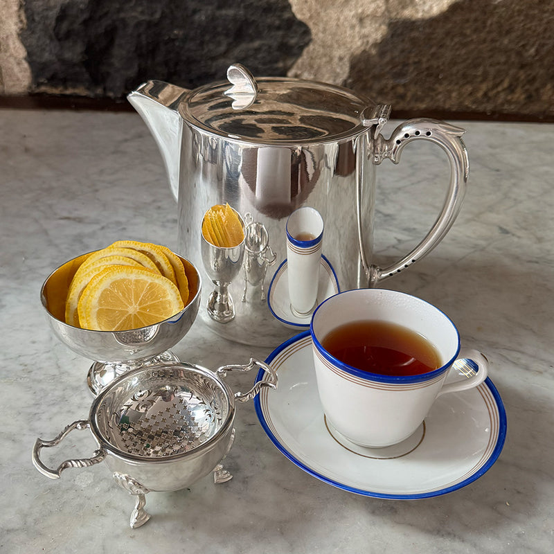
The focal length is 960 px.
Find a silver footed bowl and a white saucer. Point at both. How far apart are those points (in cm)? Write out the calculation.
Silver footed bowl: pixel (118, 343), depth ≈ 51.4 cm
White saucer: pixel (381, 469), depth ≈ 50.3 cm
Offset across the image ≈ 15.4 cm
Depth offset = 51.4 − 50.3 = 1.1 cm
Total distance = √(offset across the image² + depth offset²) = √(15.4² + 1.1²) = 15.4 cm
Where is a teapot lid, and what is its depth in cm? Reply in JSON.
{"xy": [278, 109], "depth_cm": 56.6}
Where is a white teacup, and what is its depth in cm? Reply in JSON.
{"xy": [383, 391], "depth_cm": 48.1}
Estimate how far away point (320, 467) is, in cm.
49.8
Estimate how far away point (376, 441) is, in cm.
50.6
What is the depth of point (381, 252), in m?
0.72
